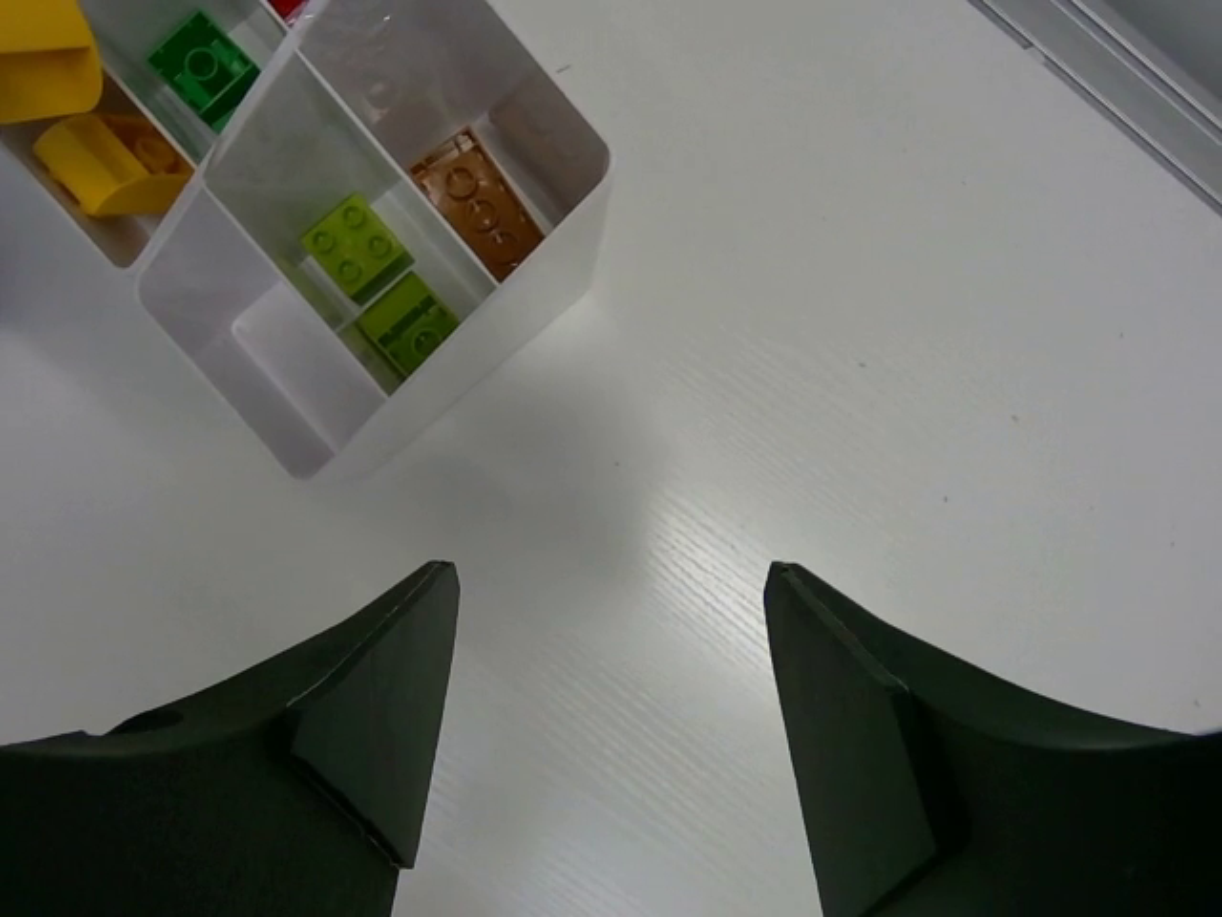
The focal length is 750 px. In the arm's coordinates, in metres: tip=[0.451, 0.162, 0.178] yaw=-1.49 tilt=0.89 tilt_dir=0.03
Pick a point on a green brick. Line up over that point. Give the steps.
Green brick: pixel (201, 58)
Where the gripper would land: (590, 530)
Error right in the picture ≈ -0.159 m
Error up in the picture ≈ 0.195 m
Picture right, in the arm's axes = (cos(yaw), sin(yaw)) = (cos(-1.49), sin(-1.49)) = (0.081, -0.997)
Picture up, in the arm's axes = (-sin(yaw), cos(yaw)) = (0.997, 0.081)
Move = error right * picture right + error up * picture up = -0.159 * (0.081, -0.997) + 0.195 * (0.997, 0.081) = (0.182, 0.174) m
New position = tip + move = (0.451, 0.162) + (0.182, 0.174) = (0.633, 0.336) m
Distance to move = sqrt(0.182^2 + 0.174^2) = 0.252 m
Lined up already (within 0.02 m)? 0.252 >= 0.02, so no
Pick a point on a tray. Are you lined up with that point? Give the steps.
Tray: pixel (440, 363)
Where the gripper would land: (590, 530)
Error right in the picture ≈ -0.050 m
Error up in the picture ≈ 0.059 m
Picture right, in the arm's axes = (cos(yaw), sin(yaw)) = (cos(-1.49), sin(-1.49)) = (0.081, -0.997)
Picture up, in the arm's axes = (-sin(yaw), cos(yaw)) = (0.997, 0.081)
Move = error right * picture right + error up * picture up = -0.050 * (0.081, -0.997) + 0.059 * (0.997, 0.081) = (0.055, 0.055) m
New position = tip + move = (0.451, 0.162) + (0.055, 0.055) = (0.506, 0.217) m
Distance to move = sqrt(0.055^2 + 0.055^2) = 0.078 m
Lined up (within 0.02 m)? 0.078 >= 0.02, so no
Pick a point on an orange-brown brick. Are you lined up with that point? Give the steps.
Orange-brown brick: pixel (480, 191)
Where the gripper would land: (590, 530)
Error right in the picture ≈ -0.046 m
Error up in the picture ≈ 0.141 m
Picture right, in the arm's axes = (cos(yaw), sin(yaw)) = (cos(-1.49), sin(-1.49)) = (0.081, -0.997)
Picture up, in the arm's axes = (-sin(yaw), cos(yaw)) = (0.997, 0.081)
Move = error right * picture right + error up * picture up = -0.046 * (0.081, -0.997) + 0.141 * (0.997, 0.081) = (0.137, 0.057) m
New position = tip + move = (0.451, 0.162) + (0.137, 0.057) = (0.588, 0.219) m
Distance to move = sqrt(0.137^2 + 0.057^2) = 0.148 m
Lined up (within 0.02 m)? 0.148 >= 0.02, so no
